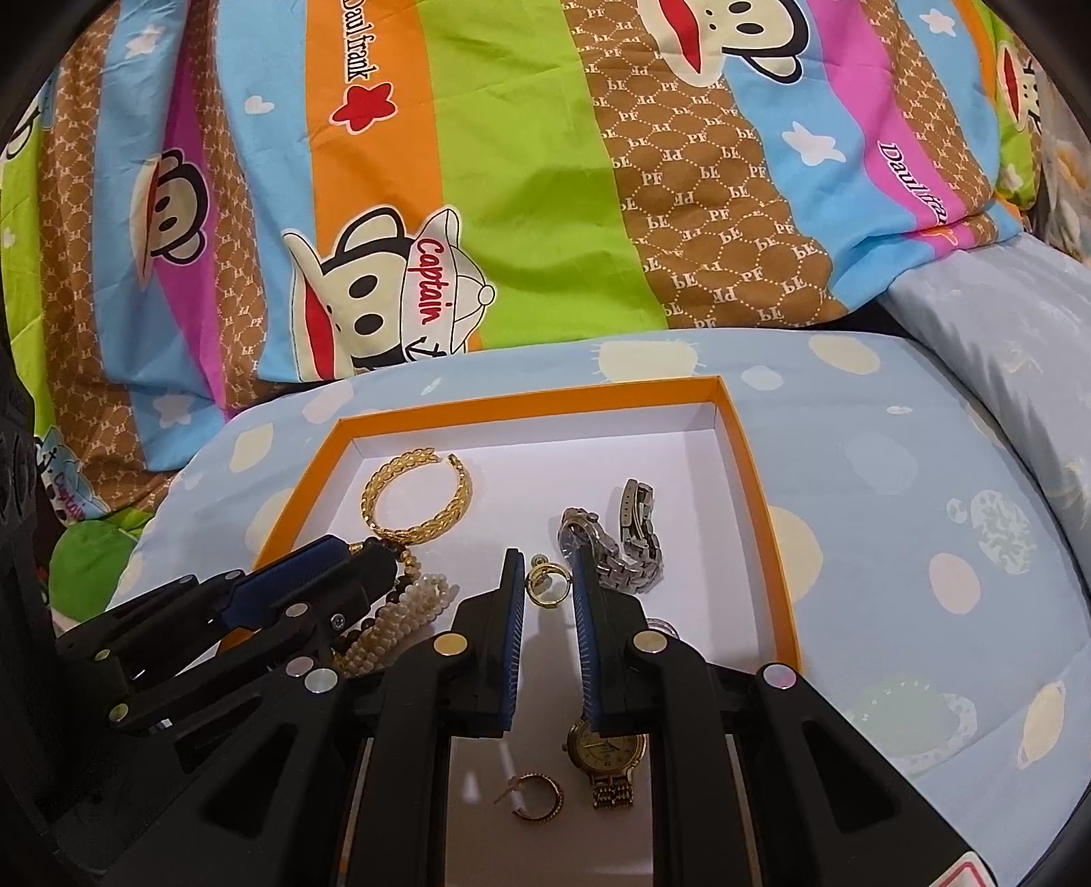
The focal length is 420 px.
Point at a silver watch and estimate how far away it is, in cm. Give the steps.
Location: (581, 525)
Edges: (560, 546), (654, 532)
Apparent size = √((654 - 560)² + (546 - 532)²) = 95 px
Real size ≈ 3.7 cm
Depth = focal length × real size / apparent size = 420 × 3.7 / 95 = 16.4 cm
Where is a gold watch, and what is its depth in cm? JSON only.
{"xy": [607, 762], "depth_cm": 9.8}
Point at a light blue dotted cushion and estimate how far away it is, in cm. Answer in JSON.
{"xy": [880, 435], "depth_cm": 17.1}
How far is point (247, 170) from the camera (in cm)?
28.9
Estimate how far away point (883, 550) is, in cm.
13.0
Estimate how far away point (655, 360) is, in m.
0.250
